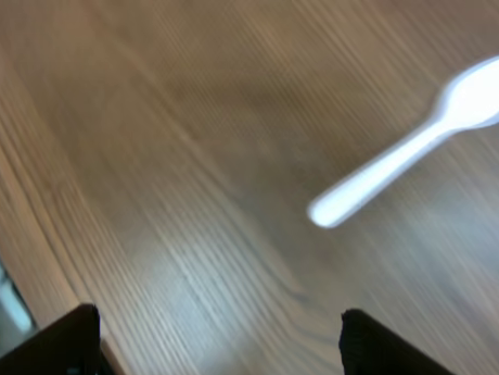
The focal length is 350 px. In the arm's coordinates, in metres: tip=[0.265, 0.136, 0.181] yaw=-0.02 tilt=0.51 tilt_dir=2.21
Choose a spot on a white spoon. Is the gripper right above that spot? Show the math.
White spoon: at (494, 88)
Spot straight below the gripper: (300, 227)
Error right in the image ≈ 0.119 m
Error up in the image ≈ 0.095 m
Image right, in the arm's axes = (cos(yaw), sin(yaw)) = (cos(-0.02), sin(-0.02)) = (1.000, -0.020)
Image up, in the arm's axes = (-sin(yaw), cos(yaw)) = (0.020, 1.000)
Move = error right * image right + error up * image up = 0.119 * (1.000, -0.020) + 0.095 * (0.020, 1.000) = (0.121, 0.093) m
Target = tip + move = (0.265, 0.136) + (0.121, 0.093) = (0.386, 0.229) m
Distance to move = sqrt(0.121^2 + 0.093^2) = 0.153 m
Lined up (within 0.02 m)? 0.153 >= 0.02, so no
